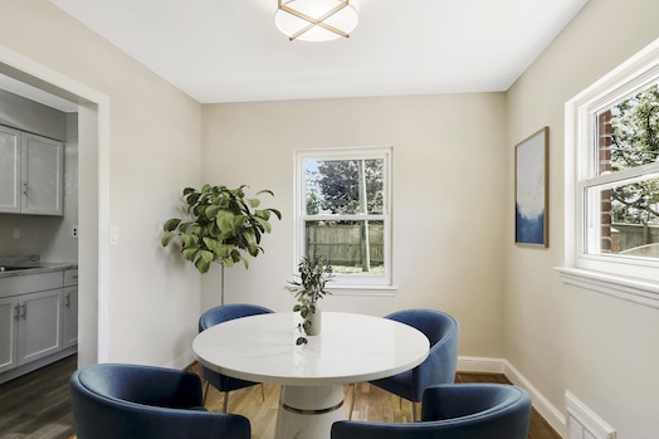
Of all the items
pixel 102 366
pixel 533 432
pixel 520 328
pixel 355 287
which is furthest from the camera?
pixel 355 287

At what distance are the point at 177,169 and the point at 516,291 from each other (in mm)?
3042

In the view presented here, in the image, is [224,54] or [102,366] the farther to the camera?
[224,54]

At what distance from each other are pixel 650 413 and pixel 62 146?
196 inches

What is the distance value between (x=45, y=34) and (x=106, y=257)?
51.4 inches

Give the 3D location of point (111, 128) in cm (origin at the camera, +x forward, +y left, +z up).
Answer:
(256, 145, 60)

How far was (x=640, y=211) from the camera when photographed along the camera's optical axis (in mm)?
1867

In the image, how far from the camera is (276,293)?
365cm

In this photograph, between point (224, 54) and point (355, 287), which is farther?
point (355, 287)

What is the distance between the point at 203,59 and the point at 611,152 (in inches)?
105

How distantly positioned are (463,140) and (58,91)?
3014 mm

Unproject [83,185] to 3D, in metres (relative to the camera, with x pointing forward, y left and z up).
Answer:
(2.48, 1.60, 0.22)

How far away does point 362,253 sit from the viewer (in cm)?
368

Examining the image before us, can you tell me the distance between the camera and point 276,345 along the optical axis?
5.66ft

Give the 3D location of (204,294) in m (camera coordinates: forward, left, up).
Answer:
(3.76, 1.24, -0.75)

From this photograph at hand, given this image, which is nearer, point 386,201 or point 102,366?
point 102,366

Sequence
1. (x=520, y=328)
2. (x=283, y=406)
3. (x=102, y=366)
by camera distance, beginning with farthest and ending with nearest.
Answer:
(x=520, y=328), (x=283, y=406), (x=102, y=366)

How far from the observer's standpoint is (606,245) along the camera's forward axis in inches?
85.2

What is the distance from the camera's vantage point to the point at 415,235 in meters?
3.50

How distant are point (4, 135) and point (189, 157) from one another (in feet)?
5.24

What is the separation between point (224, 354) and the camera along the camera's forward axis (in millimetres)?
1578

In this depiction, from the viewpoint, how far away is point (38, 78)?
2032mm

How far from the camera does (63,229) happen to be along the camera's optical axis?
13.0ft
